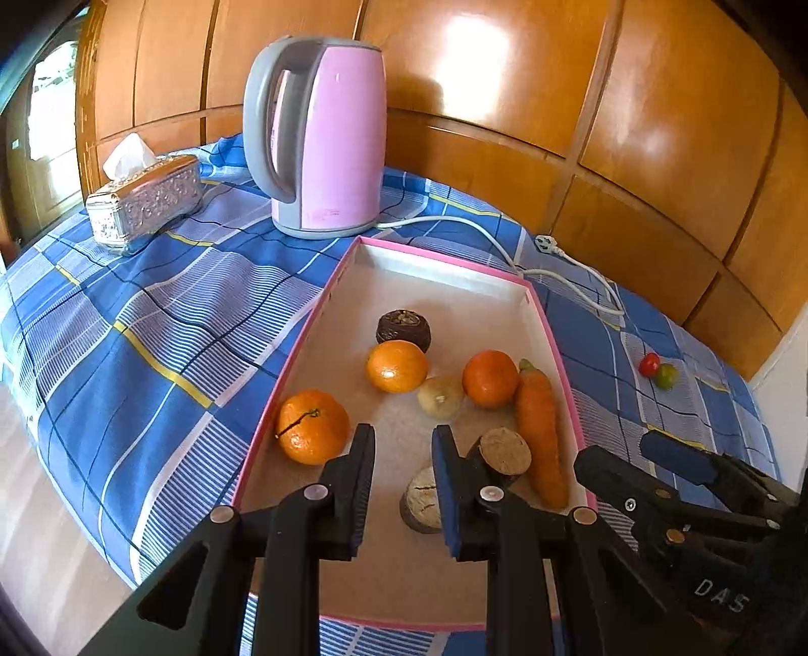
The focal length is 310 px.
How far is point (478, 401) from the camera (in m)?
0.20
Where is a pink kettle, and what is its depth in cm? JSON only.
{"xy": [315, 144], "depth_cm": 25.8}
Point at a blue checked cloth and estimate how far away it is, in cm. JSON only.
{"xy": [141, 367], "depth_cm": 17.4}
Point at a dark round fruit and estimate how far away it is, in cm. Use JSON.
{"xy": [399, 324], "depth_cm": 22.0}
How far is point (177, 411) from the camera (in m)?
0.16
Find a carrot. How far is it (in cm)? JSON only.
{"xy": [534, 392], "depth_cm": 19.6}
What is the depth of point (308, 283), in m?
0.28
